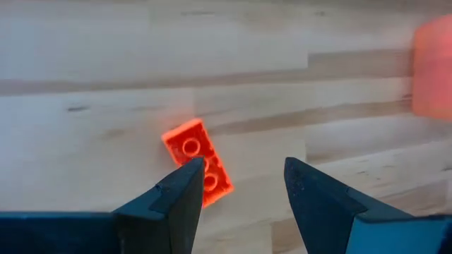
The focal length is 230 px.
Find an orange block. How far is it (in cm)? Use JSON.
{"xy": [432, 74], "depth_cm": 26.3}
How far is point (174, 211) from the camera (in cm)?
6.1
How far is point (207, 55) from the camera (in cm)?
19.3
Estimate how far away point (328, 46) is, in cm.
23.3
